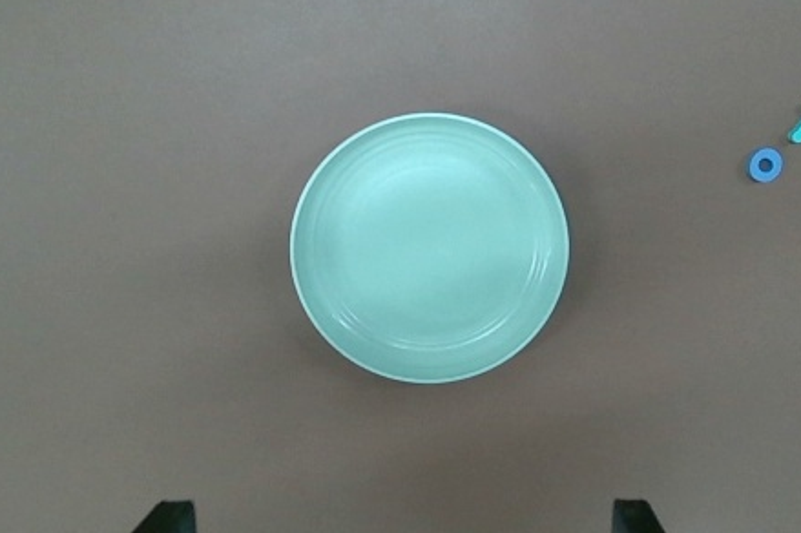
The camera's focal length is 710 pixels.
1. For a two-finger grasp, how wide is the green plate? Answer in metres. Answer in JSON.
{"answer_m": 0.198}
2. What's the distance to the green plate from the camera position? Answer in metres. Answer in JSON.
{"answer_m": 0.523}
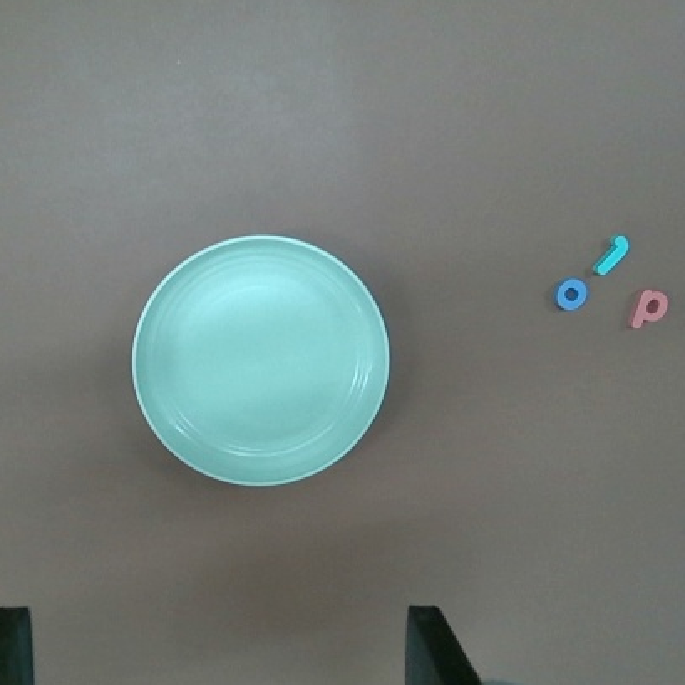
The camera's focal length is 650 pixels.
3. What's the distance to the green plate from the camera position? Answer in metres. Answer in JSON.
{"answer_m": 0.519}
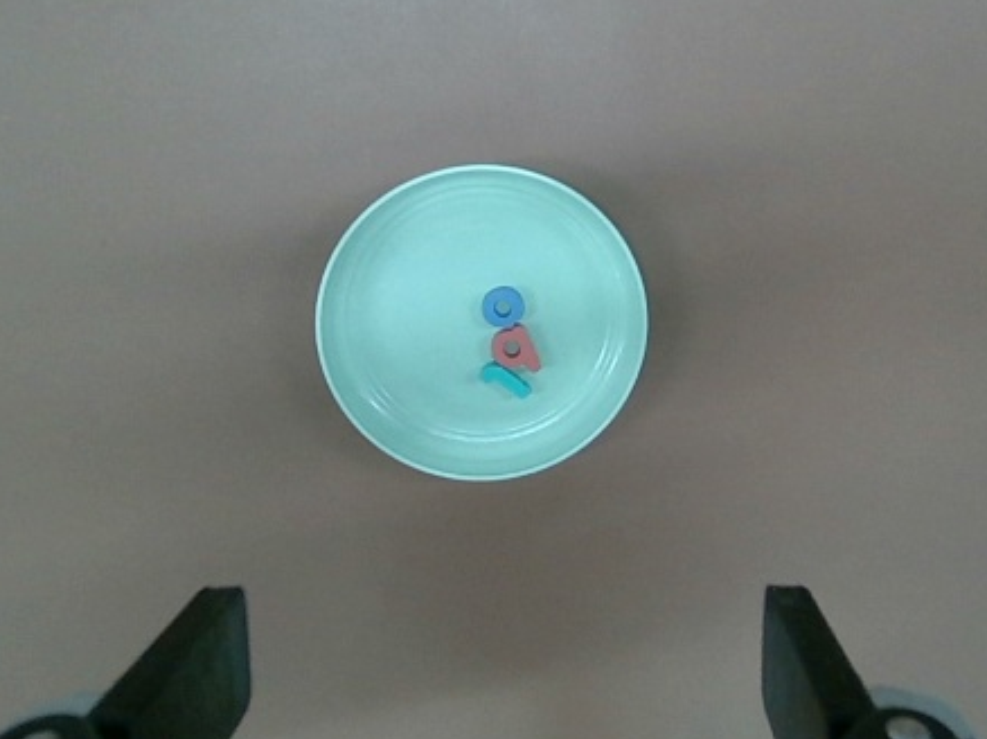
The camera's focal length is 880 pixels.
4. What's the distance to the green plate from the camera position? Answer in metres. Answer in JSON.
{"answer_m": 0.542}
